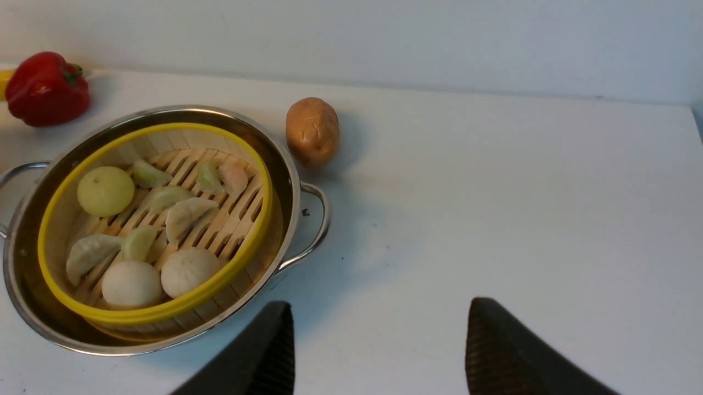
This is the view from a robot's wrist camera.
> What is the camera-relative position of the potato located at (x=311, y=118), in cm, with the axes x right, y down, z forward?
[-5.6, -9.7, 54.8]
